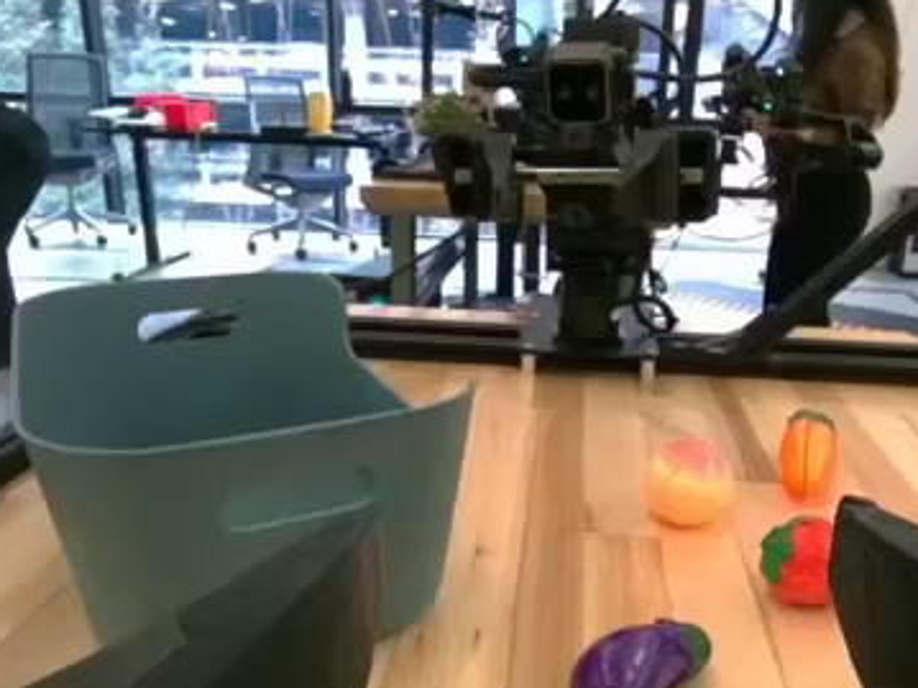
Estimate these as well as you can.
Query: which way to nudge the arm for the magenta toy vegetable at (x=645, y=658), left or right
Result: right
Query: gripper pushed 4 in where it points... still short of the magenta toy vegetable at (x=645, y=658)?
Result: yes
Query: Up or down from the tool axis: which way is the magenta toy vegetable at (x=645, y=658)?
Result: down
